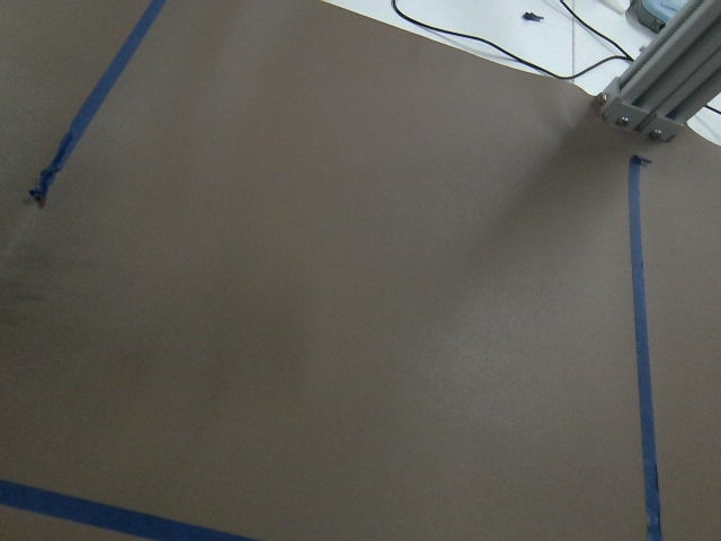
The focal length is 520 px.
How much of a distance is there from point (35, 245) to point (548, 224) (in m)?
0.333

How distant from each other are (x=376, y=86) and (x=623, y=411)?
28.9 centimetres

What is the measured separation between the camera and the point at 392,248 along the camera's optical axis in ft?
1.131

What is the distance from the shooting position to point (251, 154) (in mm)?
350

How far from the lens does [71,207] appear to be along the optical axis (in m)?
0.304

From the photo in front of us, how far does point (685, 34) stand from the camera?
372 mm

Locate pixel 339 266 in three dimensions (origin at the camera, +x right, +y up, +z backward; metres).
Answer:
(-0.013, 0.004, -0.330)

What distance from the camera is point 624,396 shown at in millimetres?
337

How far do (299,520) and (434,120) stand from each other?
0.965 ft

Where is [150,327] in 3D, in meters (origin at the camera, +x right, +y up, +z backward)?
(-0.115, -0.029, -0.286)

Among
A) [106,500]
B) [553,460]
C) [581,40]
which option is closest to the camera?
[106,500]

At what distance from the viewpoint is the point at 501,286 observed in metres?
0.351

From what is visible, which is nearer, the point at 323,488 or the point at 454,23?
the point at 323,488

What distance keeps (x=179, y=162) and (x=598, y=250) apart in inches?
11.81

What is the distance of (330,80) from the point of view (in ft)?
1.303

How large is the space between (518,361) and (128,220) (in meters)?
0.252

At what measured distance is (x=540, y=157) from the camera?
0.415 meters

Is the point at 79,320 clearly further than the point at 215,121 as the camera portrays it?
No

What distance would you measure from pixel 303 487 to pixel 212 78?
0.279 meters

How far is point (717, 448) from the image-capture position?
337mm

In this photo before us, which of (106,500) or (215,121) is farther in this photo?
(215,121)

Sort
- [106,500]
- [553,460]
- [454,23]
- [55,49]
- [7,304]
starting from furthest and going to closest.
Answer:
[454,23]
[55,49]
[553,460]
[7,304]
[106,500]

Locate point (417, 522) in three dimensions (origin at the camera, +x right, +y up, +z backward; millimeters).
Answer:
(29, -130, -274)
